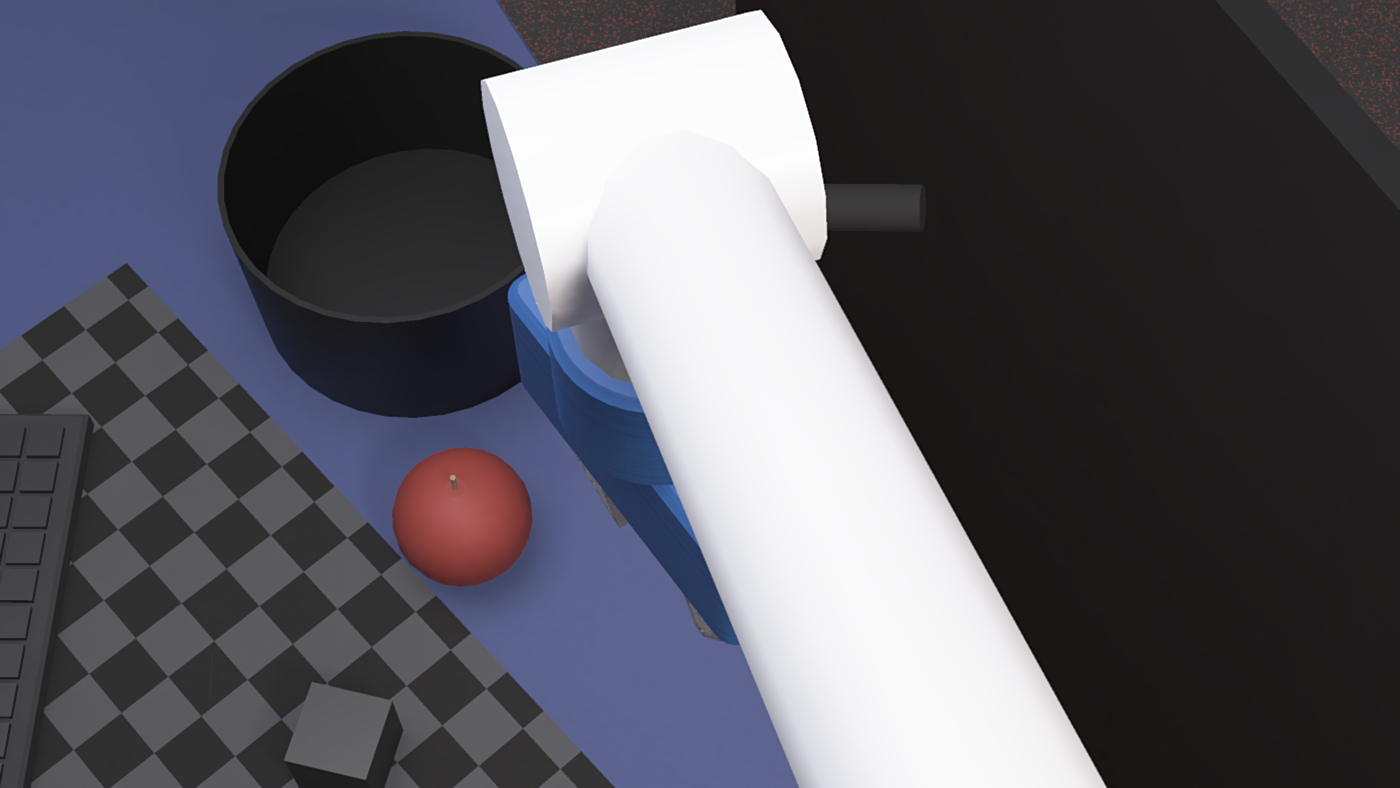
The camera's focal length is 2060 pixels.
the spot at x=387, y=716 depth from viewpoint:
90.7 centimetres
3D dist the cube at x=343, y=740 to the pot at x=403, y=222:
29.8 centimetres
the cube at x=343, y=740 depth value:
90.1 centimetres
